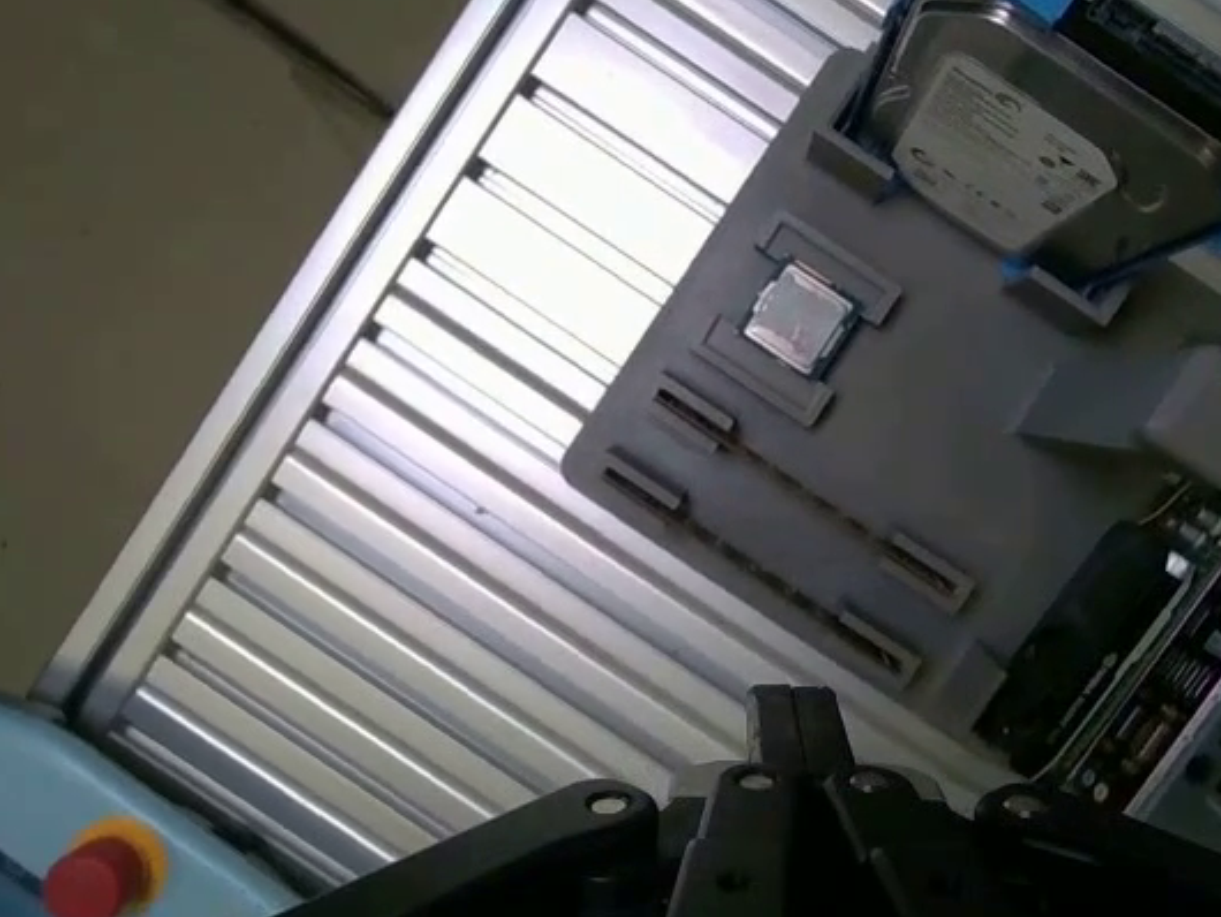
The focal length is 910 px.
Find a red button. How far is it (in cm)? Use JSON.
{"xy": [97, 878], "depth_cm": 32.5}
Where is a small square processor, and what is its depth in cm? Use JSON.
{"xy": [800, 321], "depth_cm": 34.9}
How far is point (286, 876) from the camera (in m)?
0.380
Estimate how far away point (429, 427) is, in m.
0.373
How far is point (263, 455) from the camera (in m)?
0.374
